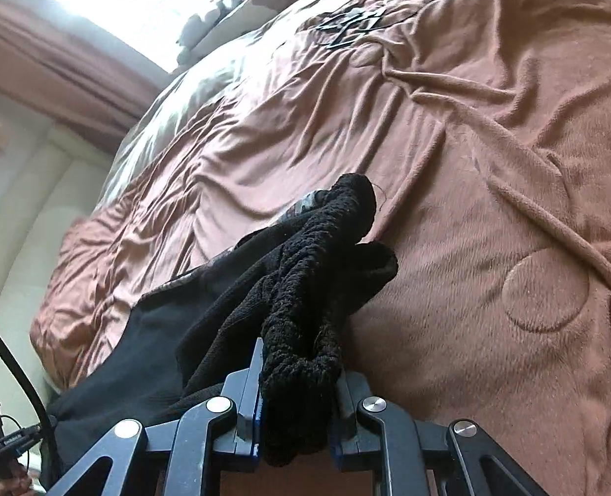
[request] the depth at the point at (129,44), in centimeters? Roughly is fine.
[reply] The camera is 92 cm from the point at (129,44).
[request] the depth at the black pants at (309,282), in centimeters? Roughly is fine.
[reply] The camera is 11 cm from the black pants at (309,282).
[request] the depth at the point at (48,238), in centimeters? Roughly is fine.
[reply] The camera is 95 cm from the point at (48,238).
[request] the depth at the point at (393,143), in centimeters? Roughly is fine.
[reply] The camera is 26 cm from the point at (393,143).
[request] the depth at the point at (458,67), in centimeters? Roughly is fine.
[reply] The camera is 25 cm from the point at (458,67).
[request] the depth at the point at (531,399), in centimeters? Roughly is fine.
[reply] The camera is 12 cm from the point at (531,399).
